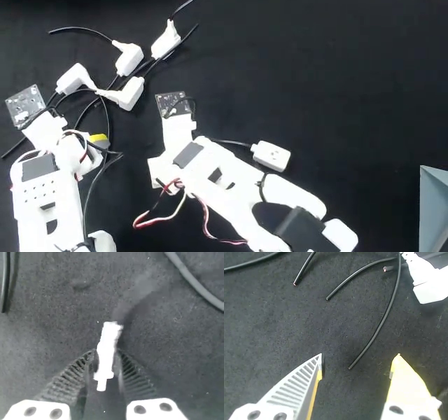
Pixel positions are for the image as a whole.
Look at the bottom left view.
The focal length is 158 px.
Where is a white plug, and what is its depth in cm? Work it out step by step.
Pixel: (109, 338)
Opposite edges: (99, 391), (112, 321)
Size in pixels = sqrt((112 - 99)^2 + (391 - 321)^2) = 71 px
Actual size ≈ 5.3 cm
Distance from the camera = focal length * actual size / size in pixels = 158 * 5.3 / 71 = 11.8 cm
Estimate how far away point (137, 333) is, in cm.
12.0
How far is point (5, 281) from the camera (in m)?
0.131
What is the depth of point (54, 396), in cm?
8.5
